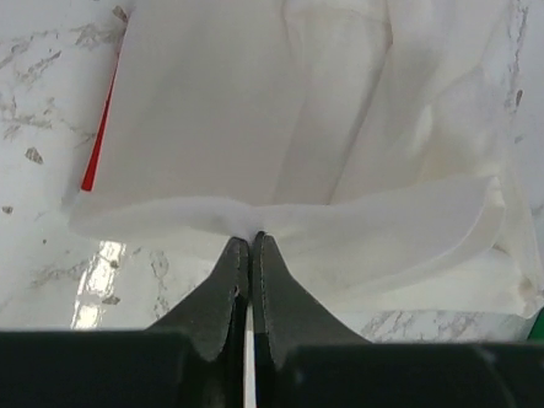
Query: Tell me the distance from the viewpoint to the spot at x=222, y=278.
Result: 10.5 centimetres.
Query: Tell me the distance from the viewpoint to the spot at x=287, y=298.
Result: 9.5 centimetres.
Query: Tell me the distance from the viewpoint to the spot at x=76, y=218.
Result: 27.9 centimetres.
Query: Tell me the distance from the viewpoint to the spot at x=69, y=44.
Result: 24.7 centimetres.
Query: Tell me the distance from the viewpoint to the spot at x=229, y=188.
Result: 31.8 centimetres.
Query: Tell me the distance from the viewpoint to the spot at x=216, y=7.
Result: 27.5 centimetres.
